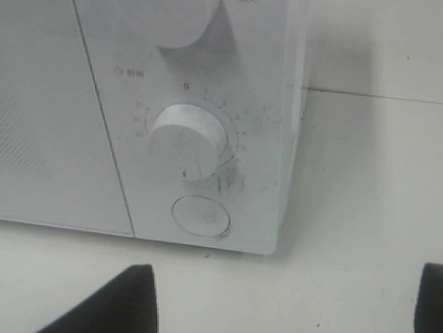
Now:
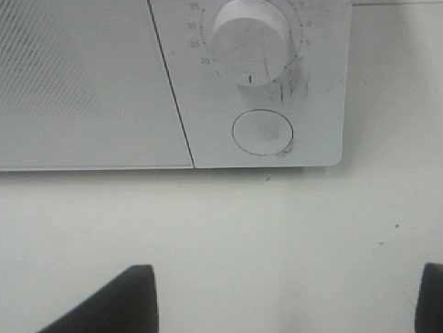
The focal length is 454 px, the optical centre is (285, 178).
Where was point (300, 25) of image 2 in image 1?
[236, 133]
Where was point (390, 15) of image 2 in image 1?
[365, 102]
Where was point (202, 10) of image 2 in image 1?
[146, 108]
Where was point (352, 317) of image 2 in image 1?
out of view
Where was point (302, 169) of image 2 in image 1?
[240, 252]
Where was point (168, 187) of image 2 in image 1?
[109, 251]
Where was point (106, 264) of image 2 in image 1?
[28, 325]
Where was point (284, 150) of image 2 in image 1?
[221, 234]
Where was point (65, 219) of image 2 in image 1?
[3, 270]
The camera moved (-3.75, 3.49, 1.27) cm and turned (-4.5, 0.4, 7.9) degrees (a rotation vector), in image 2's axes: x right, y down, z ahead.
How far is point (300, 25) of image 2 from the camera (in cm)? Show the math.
Match in image 1: (236, 133)
Lens distortion: small
With the camera's turn undone = (236, 133) rotated by (4.5, -0.4, -7.9) degrees = (224, 104)
Shift in y = 104 − 25 = 79 px
Pixels from centre = 104 − 178 = -74 px
Depth = (focal length × move down − pixels from centre × move ahead) / shift = (454 × 3.49 − (-74) × 1.27) / 79 = (1584.46 − (-93.98)) / 79 = 1678.44 / 79 = 21.2 cm
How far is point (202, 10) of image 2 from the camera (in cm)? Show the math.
Match in image 1: (146, 108)
Lens distortion: small
With the camera's turn undone = (146, 108) rotated by (4.5, -0.4, -7.9) degrees = (130, 91)
Shift in y = 91 − 10 = 81 px
Pixels from centre = 91 − 178 = -87 px
Depth = (focal length × move down − pixels from centre × move ahead) / shift = (454 × 3.49 − (-87) × 1.27) / 81 = (1584.46 − (-110.49)) / 81 = 1694.95 / 81 = 20.9 cm
